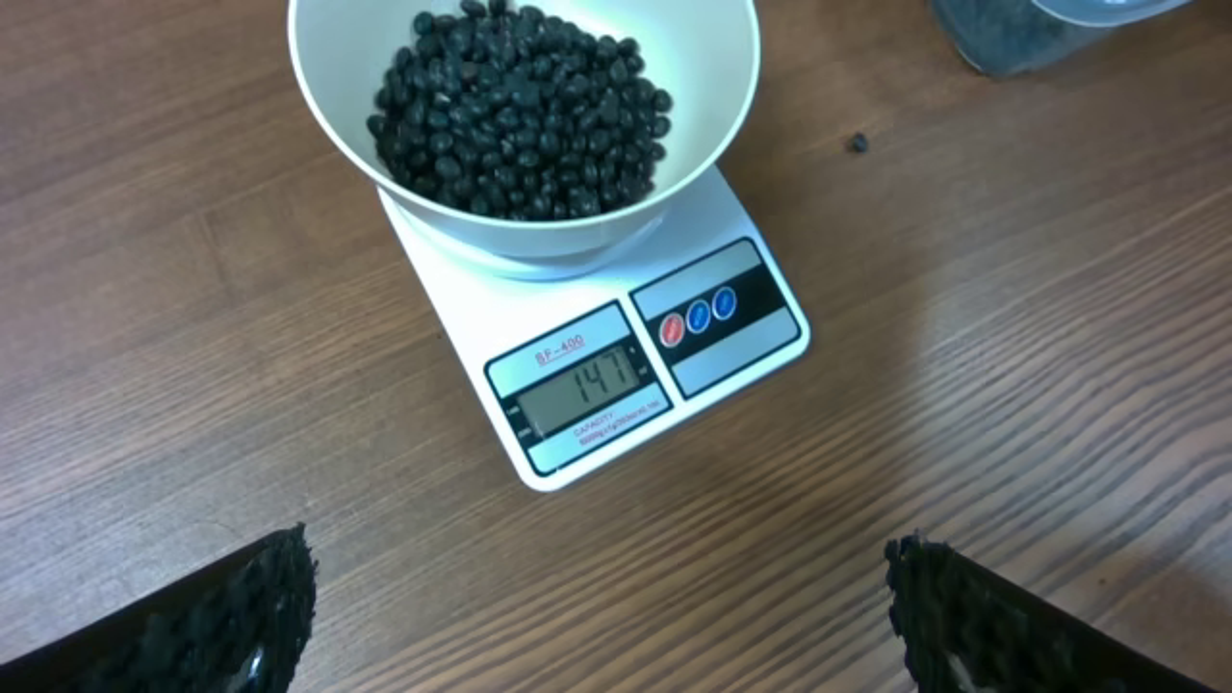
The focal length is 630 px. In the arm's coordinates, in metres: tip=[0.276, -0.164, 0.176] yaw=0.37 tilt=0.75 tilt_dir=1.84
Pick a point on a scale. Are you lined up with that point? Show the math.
Scale: pixel (609, 339)
Going straight down, the gripper lands at: (575, 546)
Offset right in the picture ≈ 0.011 m
Offset up in the picture ≈ 0.089 m
Picture right, in the arm's axes = (cos(yaw), sin(yaw)) = (cos(0.37), sin(0.37)) = (0.932, 0.362)
Picture up, in the arm's axes = (-sin(yaw), cos(yaw)) = (-0.362, 0.932)
Move = offset right × picture right + offset up × picture up = 0.011 × (0.932, 0.362) + 0.089 × (-0.362, 0.932) = (-0.022, 0.087) m
Target = tip + move = (0.276, -0.164) + (-0.022, 0.087) = (0.254, -0.077) m
Distance to move = √((-0.022)² + 0.087²) = 0.090 m
Lined up (within 0.02 m)? 0.090 ≥ 0.02, so no
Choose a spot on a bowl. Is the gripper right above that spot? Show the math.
Bowl: pixel (699, 39)
Going straight down, the gripper lands at: (575, 546)
Offset right in the picture ≈ 0.043 m
Offset up in the picture ≈ 0.208 m
Picture right, in the arm's axes = (cos(yaw), sin(yaw)) = (cos(0.37), sin(0.37)) = (0.932, 0.362)
Picture up, in the arm's axes = (-sin(yaw), cos(yaw)) = (-0.362, 0.932)
Move = offset right × picture right + offset up × picture up = 0.043 × (0.932, 0.362) + 0.208 × (-0.362, 0.932) = (-0.035, 0.209) m
Target = tip + move = (0.276, -0.164) + (-0.035, 0.209) = (0.241, 0.045) m
Distance to move = √((-0.035)² + 0.209²) = 0.212 m
Lined up (within 0.02 m)? 0.212 ≥ 0.02, so no
